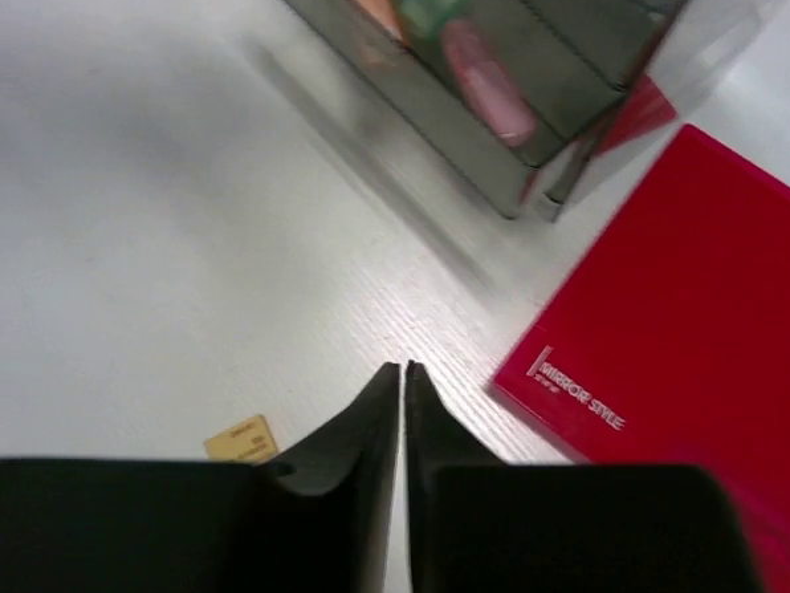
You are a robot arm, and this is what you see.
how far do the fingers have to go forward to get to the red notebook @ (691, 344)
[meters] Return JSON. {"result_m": 0.102}
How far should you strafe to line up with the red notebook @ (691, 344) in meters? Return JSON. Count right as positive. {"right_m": 0.164}
